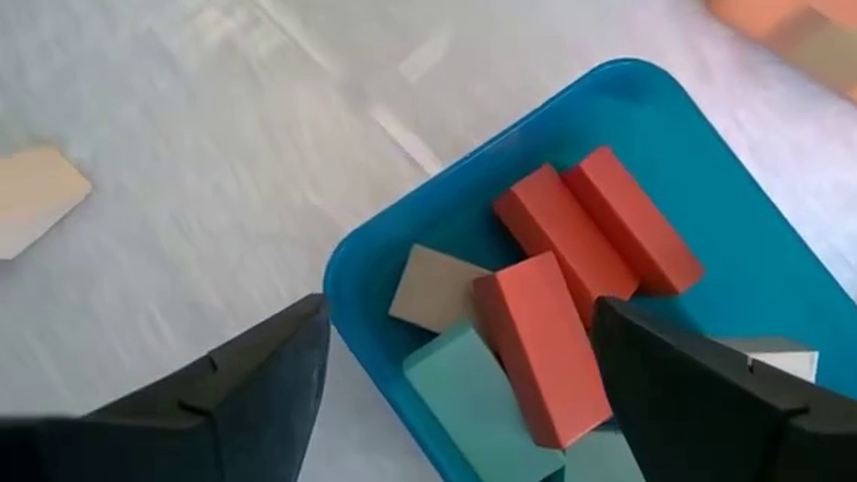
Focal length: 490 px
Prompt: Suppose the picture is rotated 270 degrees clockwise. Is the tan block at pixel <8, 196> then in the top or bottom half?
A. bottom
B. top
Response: A.

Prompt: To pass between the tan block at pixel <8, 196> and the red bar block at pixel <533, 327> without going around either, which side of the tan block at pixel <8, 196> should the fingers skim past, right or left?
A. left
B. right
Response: B.

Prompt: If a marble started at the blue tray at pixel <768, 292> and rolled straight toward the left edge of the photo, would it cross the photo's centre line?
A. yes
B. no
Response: A.

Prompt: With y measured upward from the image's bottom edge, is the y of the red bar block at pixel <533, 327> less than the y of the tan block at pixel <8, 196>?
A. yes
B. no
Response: A.

